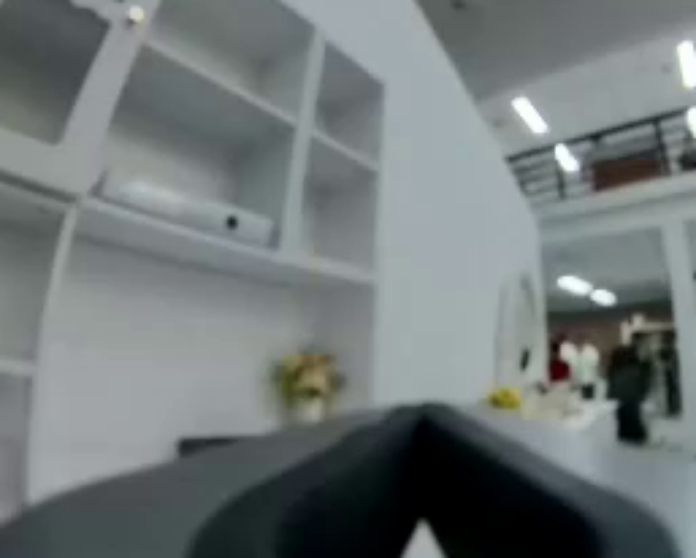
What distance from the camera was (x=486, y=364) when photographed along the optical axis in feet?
6.356

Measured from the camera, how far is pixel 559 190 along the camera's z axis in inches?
176.63

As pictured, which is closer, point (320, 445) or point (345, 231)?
point (320, 445)

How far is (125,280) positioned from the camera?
84.6cm

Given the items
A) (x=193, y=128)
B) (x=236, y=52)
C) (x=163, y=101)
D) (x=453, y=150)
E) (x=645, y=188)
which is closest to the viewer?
(x=163, y=101)

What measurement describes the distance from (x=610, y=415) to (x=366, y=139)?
2.094m

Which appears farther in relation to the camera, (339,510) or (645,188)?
(645,188)

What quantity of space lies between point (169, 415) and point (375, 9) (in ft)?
5.763

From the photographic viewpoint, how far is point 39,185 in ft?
1.730

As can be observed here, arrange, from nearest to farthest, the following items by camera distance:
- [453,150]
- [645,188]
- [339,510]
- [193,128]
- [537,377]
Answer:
1. [339,510]
2. [193,128]
3. [453,150]
4. [537,377]
5. [645,188]

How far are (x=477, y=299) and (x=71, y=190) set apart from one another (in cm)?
176.6

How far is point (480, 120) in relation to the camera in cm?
232.0

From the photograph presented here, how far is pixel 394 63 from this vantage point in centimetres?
166.4

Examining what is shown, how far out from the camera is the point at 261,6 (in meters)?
0.895

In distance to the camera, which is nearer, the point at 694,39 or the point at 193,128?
the point at 193,128

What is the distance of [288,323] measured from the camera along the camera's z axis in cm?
114.2

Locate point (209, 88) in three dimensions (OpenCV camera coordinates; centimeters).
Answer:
(-29.6, -38.2, 77.5)

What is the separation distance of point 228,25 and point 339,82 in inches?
14.46

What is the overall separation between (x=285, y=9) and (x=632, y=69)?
6013 mm

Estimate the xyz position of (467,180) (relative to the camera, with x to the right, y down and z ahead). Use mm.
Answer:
(628, -518, 2047)

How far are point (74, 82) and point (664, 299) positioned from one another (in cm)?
703.2

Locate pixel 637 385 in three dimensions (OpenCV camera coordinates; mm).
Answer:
(2119, 889, 2605)

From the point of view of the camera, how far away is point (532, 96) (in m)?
5.506
